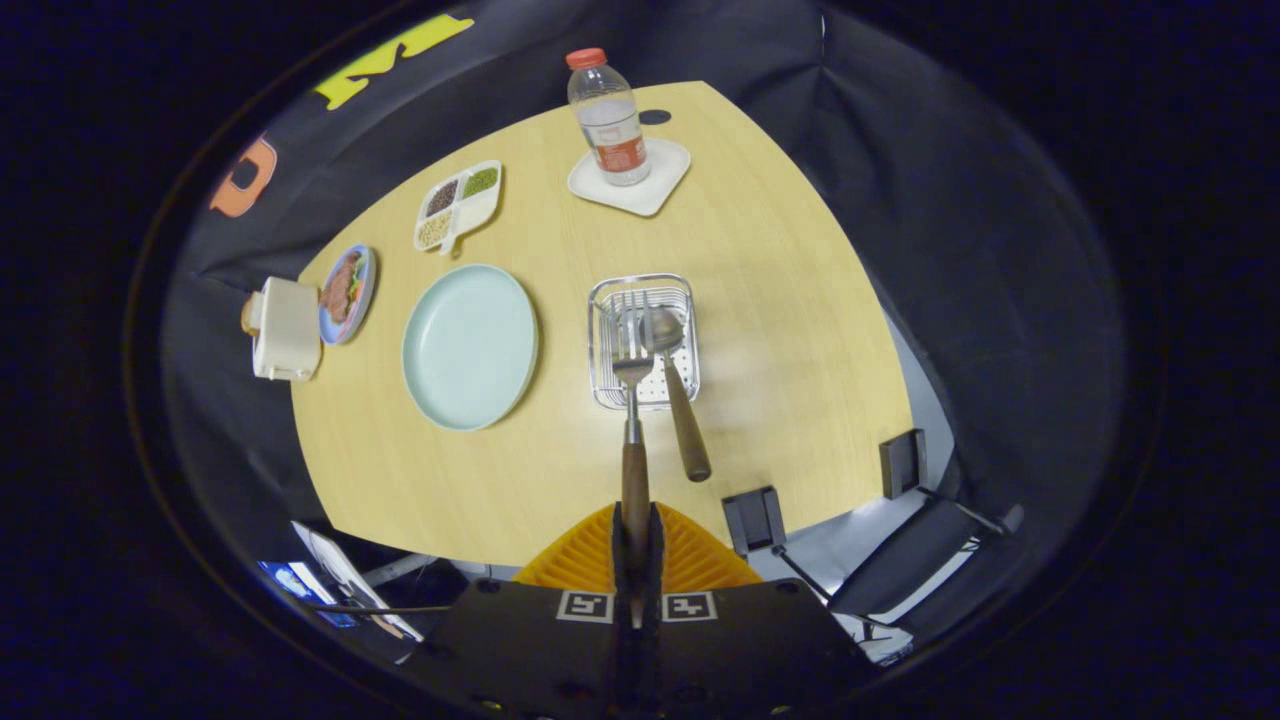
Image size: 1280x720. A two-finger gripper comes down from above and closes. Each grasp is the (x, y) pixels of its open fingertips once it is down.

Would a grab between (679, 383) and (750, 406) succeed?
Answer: No

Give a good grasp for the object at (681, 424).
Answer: [[642, 440], [732, 418]]

